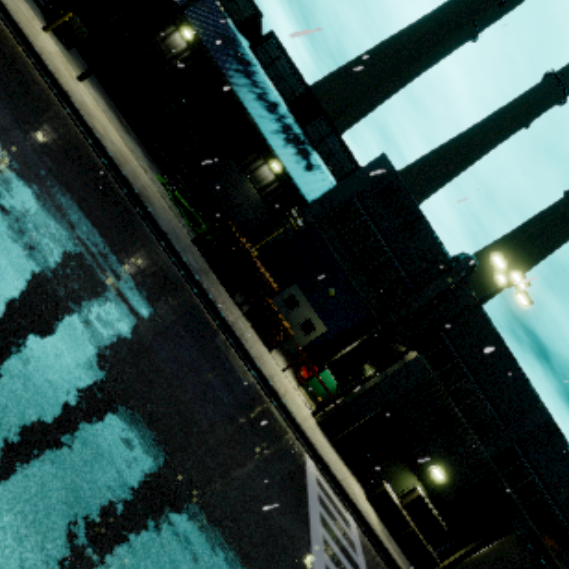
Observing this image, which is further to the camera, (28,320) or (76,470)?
(28,320)

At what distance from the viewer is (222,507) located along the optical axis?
8.68 meters

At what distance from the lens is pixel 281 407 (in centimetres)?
1881

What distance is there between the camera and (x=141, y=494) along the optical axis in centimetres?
667

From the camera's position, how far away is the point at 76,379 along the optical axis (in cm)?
717

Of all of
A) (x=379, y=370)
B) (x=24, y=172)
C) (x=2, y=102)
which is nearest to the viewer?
(x=24, y=172)

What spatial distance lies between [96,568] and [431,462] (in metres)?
20.4

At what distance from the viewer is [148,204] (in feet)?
64.9

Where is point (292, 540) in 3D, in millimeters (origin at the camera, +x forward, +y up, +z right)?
(10804, -4887, 169)

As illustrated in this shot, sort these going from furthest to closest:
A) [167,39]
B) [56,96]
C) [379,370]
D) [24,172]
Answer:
[167,39] → [379,370] → [56,96] → [24,172]

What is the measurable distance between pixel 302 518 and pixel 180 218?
16959mm

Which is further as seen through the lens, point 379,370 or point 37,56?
point 379,370

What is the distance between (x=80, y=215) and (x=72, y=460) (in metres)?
7.37

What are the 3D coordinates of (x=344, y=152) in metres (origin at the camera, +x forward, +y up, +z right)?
(41.65, 8.87, 4.28)

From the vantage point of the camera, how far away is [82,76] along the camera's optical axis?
2342 cm

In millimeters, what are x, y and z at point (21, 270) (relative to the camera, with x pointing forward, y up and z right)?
(7864, 122, -3309)

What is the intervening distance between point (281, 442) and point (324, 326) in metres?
15.8

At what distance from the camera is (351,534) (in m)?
16.5

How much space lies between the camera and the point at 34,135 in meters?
13.1

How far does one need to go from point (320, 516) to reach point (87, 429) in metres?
9.33

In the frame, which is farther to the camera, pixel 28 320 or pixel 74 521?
pixel 28 320

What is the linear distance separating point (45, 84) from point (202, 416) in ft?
40.4

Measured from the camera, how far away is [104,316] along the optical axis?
9.56m
